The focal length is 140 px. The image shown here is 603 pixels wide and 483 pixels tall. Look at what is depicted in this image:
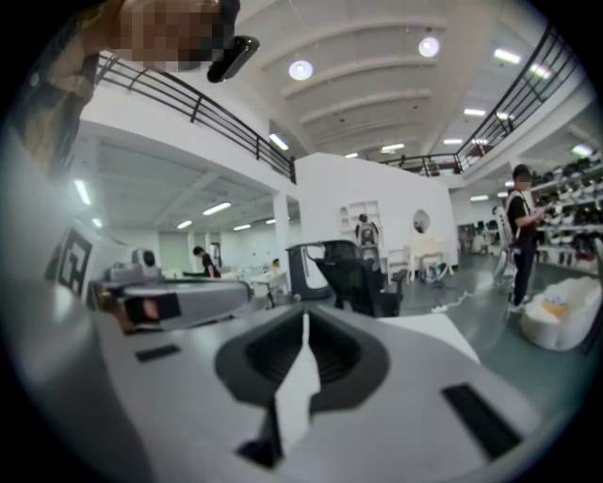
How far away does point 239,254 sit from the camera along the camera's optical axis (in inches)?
249.08

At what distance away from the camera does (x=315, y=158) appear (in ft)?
12.23

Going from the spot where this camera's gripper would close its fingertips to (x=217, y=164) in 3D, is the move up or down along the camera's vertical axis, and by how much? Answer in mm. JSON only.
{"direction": "up", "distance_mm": 1138}

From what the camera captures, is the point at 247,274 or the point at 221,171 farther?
the point at 247,274

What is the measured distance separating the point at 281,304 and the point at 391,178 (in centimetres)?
373.5

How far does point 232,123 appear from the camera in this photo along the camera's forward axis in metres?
2.15

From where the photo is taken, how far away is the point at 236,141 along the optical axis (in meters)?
2.28

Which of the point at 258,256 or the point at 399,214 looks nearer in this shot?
the point at 399,214

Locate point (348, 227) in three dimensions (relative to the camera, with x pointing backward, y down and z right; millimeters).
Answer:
(-3268, -213, 978)

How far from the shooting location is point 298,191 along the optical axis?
12.761 feet

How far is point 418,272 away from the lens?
2545 mm

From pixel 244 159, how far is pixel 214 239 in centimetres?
529.8

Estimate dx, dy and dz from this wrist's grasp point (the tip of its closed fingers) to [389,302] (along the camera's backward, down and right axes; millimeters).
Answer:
(-951, 514, 722)

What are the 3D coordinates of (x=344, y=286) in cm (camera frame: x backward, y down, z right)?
(-99.4, 36.6, 27.7)

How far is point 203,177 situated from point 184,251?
492.7cm

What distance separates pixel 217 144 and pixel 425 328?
2832 millimetres

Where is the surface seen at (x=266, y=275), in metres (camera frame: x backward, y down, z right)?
(-2.800, 0.809, -0.840)

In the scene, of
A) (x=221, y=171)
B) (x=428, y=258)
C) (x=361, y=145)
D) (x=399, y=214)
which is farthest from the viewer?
(x=361, y=145)

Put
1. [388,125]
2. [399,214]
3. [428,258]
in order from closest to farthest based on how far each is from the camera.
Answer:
[428,258]
[399,214]
[388,125]

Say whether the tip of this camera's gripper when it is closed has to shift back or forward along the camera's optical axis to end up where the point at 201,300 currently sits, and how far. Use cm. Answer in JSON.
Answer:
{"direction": "back", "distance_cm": 2.3}

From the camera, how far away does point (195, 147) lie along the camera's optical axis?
1.42 metres

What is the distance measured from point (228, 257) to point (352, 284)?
700.1cm

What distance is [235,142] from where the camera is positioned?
2.29 metres

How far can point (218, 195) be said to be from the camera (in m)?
3.18

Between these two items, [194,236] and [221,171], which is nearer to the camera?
[221,171]

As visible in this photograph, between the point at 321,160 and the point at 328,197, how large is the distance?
1124mm

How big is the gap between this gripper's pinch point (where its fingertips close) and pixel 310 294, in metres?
2.50
